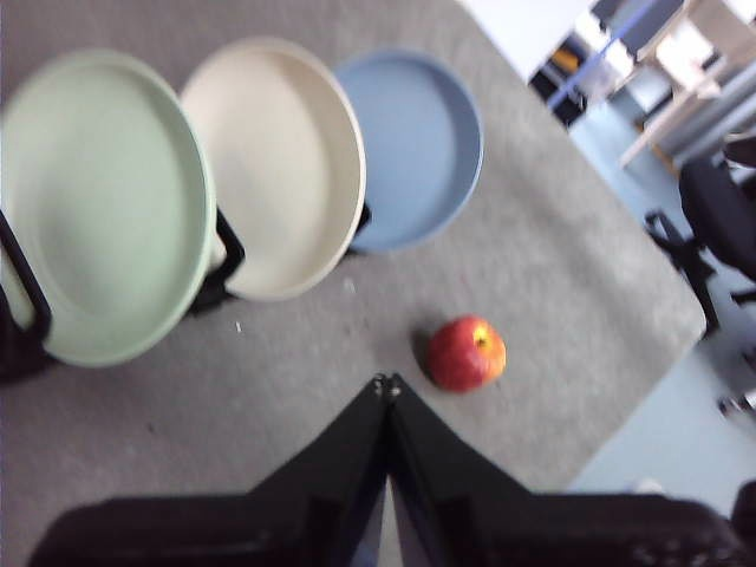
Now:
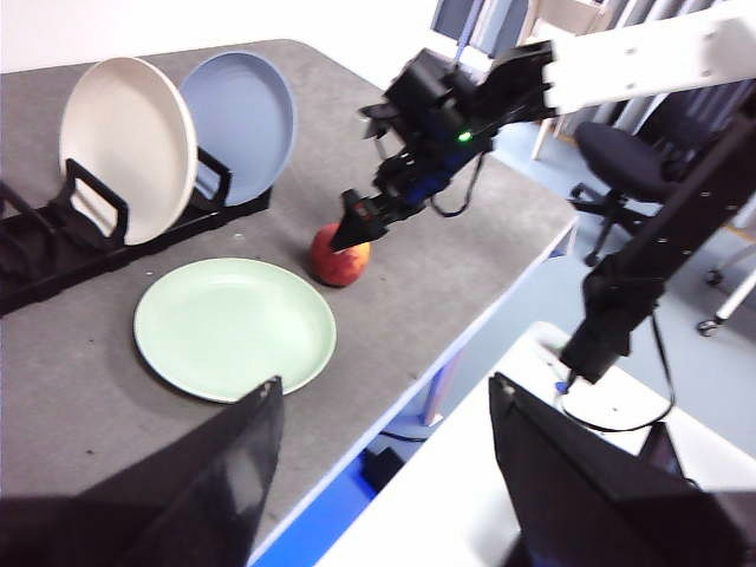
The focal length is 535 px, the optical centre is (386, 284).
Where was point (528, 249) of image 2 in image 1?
[652, 369]
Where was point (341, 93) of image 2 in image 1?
[490, 88]
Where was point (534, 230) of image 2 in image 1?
[662, 341]
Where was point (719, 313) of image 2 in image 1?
[748, 397]
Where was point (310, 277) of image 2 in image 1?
[419, 366]
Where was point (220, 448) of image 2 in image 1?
on the gripper
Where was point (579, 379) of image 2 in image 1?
out of view
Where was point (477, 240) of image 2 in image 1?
[604, 344]
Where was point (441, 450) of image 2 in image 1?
out of view
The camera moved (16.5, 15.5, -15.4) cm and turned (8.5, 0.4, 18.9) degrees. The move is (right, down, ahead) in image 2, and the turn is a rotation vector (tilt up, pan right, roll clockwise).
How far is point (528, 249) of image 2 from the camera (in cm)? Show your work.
In image 1: (652, 369)
Lens distortion: small
Corrected for the turn = (652, 369) rotated by (-8.5, -0.4, -18.9) degrees = (680, 357)
Disparity in x = 680 - 528 = 152 px
Pixels from centre = 680 - 386 = 294 px
Depth = (focal length * move right - pixels from centre * move ahead) / disparity = (535 * 16.5 - 294 * (-15.4)) / 152 = (8827.5 - (-4527.6)) / 152 = 13355.1 / 152 = 87.9 cm
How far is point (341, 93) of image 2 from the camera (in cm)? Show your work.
In image 1: (490, 88)
Lens distortion: small
Corrected for the turn = (490, 88) rotated by (-8.5, -0.4, -18.9) degrees = (428, 152)
Disparity in x = 428 - 341 = 87 px
Pixels from centre = 428 - 386 = 42 px
Depth = (focal length * move right - pixels from centre * move ahead) / disparity = (535 * 16.5 - 42 * (-15.4)) / 87 = (8827.5 - (-646.8)) / 87 = 9474.3 / 87 = 108.9 cm
